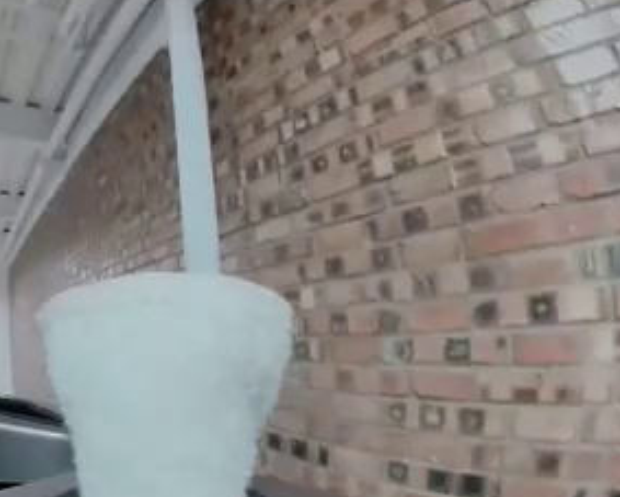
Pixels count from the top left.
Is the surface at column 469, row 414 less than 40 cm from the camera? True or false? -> false
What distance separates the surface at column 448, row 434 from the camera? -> roughly 56.3 cm
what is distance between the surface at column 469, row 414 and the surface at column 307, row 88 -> roughly 77.6 cm
